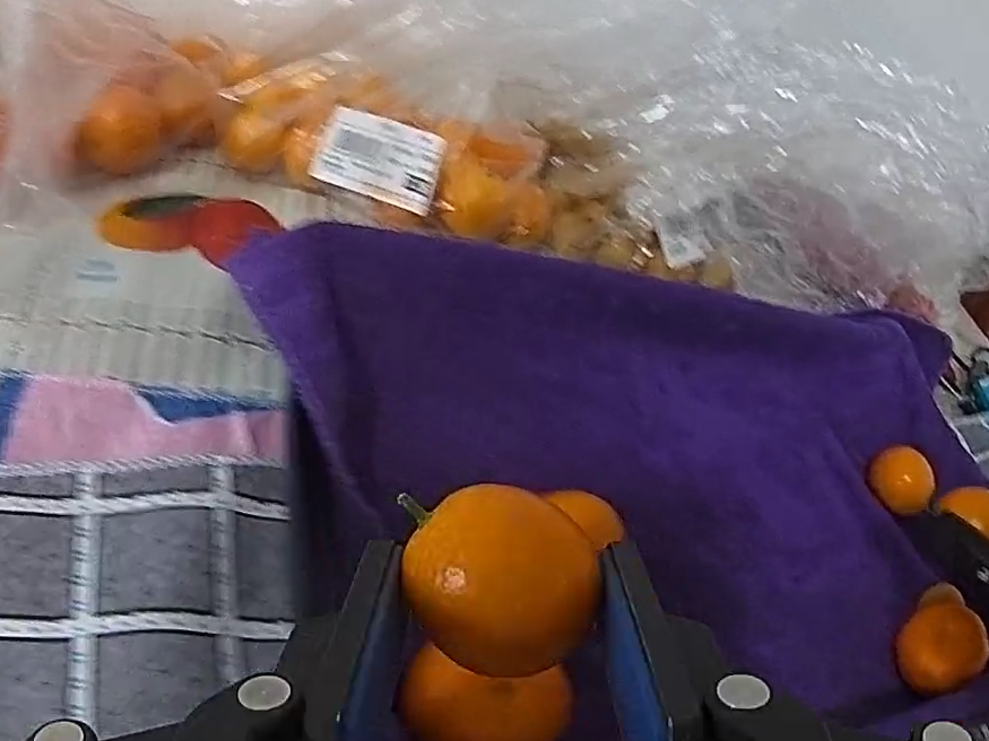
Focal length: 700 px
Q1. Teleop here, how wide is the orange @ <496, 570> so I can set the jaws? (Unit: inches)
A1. roughly 1.3 inches

